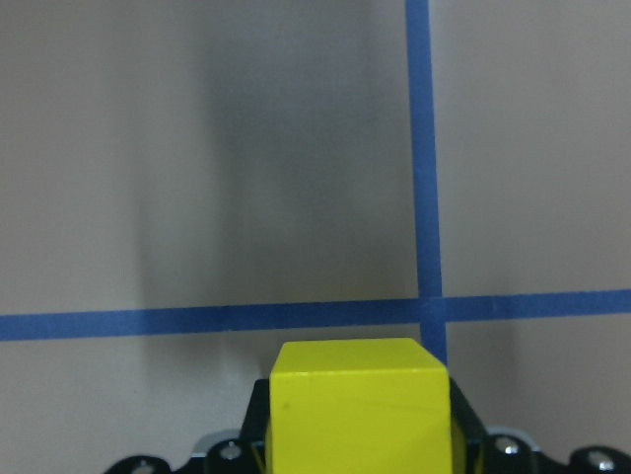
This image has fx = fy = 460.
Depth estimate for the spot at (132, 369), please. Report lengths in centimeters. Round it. Close to 18 cm.
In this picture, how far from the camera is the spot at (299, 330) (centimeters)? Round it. 18 cm, roughly.
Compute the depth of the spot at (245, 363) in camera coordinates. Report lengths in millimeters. Somewhere near 178 mm.
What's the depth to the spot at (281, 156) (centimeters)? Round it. It's roughly 18 cm from the lens.
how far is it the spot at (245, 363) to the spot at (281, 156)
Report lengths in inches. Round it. Somewhere around 3 in.
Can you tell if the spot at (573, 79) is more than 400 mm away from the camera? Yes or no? no
